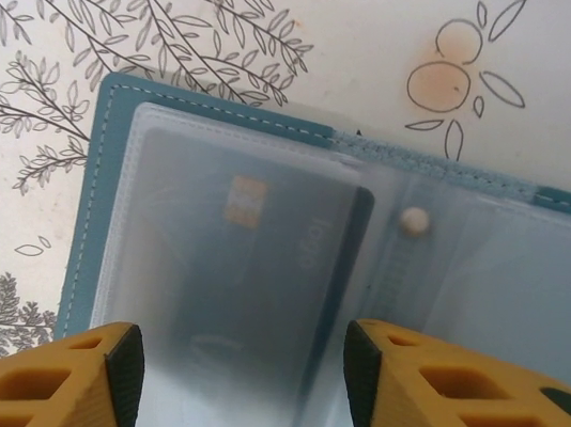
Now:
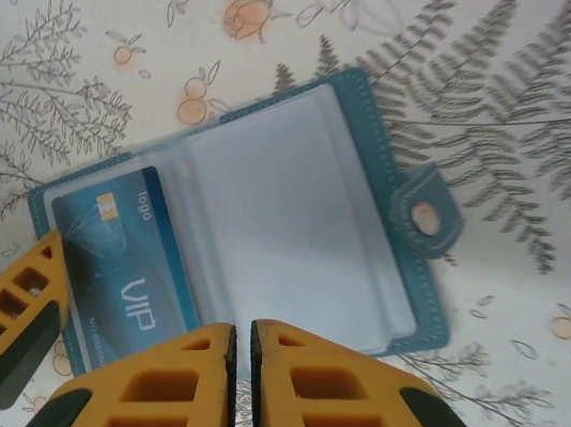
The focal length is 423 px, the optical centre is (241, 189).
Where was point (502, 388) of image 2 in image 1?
out of view
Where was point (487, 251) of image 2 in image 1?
out of view
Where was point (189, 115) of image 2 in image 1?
[432, 94]
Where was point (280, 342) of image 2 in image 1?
on the gripper
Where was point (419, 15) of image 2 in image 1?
out of view
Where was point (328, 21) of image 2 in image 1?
out of view
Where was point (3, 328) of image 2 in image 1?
out of view
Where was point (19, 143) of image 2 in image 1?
[70, 67]
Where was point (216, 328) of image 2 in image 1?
on the gripper
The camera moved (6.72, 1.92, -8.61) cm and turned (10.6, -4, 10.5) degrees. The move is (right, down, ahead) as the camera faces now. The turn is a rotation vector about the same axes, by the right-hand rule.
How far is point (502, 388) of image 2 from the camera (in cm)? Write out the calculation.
Match in image 1: out of view, so can't triangulate
Estimated depth ≈ 14.6 cm
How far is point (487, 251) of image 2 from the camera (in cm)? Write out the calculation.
Match in image 1: out of view, so can't triangulate
Estimated depth ≈ 14.7 cm
